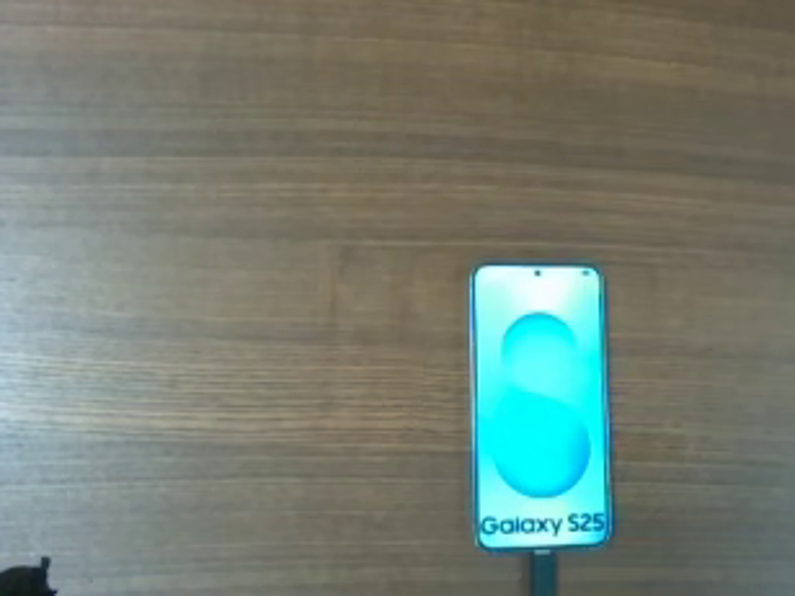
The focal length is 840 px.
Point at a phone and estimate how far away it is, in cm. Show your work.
Location: (535, 303)
Edges: (534, 267), (545, 548)
Size in pixels = √((545 - 534)² + (548 - 267)²) = 281 px
Actual size ≈ 14.4 cm
Depth = focal length · actual size / size in pixels = 840 · 14.4 / 281 = 43.0 cm
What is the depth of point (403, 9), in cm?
45.3
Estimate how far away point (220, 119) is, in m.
0.430
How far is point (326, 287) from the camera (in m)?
0.429
